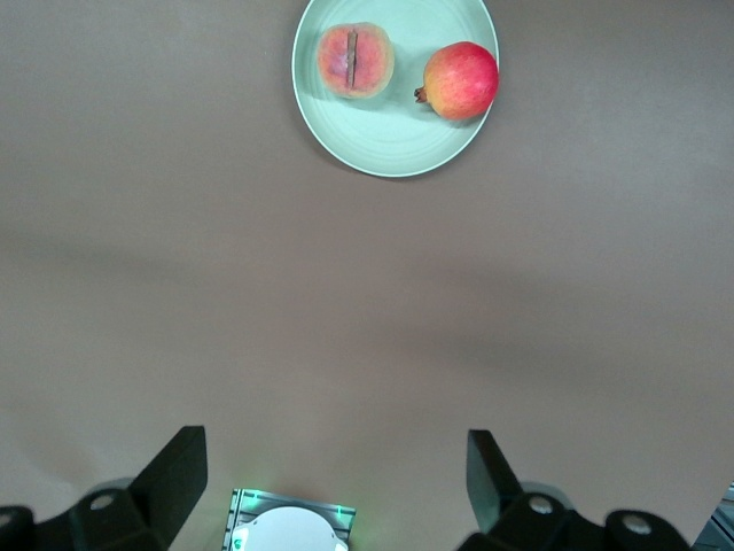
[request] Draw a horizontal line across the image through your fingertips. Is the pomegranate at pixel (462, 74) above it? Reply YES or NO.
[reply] YES
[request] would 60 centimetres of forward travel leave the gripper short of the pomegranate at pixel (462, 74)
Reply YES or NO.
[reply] NO
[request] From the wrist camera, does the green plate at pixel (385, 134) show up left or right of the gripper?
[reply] right
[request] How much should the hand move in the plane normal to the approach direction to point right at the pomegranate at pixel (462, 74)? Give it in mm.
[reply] right: 106 millimetres; up: 228 millimetres
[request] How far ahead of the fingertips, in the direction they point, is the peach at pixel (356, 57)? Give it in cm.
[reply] 29.9 centimetres
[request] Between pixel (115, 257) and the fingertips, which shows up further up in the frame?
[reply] pixel (115, 257)
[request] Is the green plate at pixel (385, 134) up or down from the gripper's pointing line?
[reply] up
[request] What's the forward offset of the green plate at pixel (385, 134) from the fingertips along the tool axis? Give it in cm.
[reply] 38.3 centimetres
